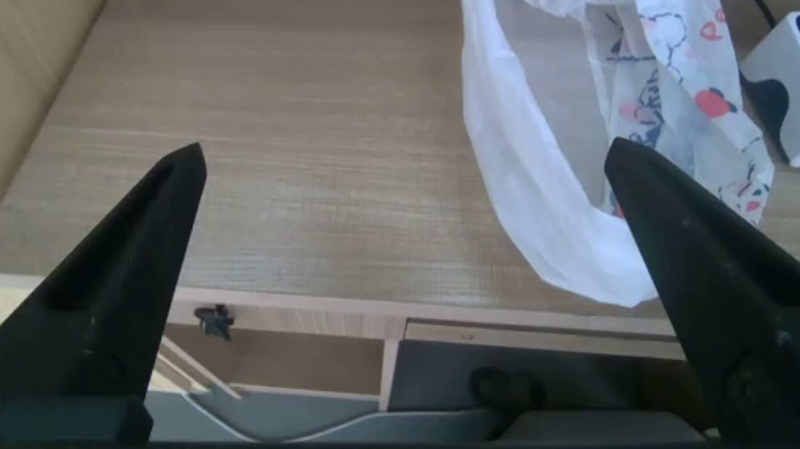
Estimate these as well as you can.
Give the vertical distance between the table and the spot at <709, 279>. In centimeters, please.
about 25.1 cm

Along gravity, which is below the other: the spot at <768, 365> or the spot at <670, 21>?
the spot at <670, 21>

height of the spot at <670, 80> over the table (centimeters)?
about 3.2 cm

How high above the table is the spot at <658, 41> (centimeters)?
about 4.0 cm

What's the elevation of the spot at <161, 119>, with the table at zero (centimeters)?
about 0.0 cm

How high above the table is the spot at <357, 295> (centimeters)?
about 0.0 cm

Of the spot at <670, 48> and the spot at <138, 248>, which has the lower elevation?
the spot at <670, 48>

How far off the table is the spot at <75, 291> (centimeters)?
about 25.4 cm

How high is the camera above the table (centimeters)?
about 33.4 cm

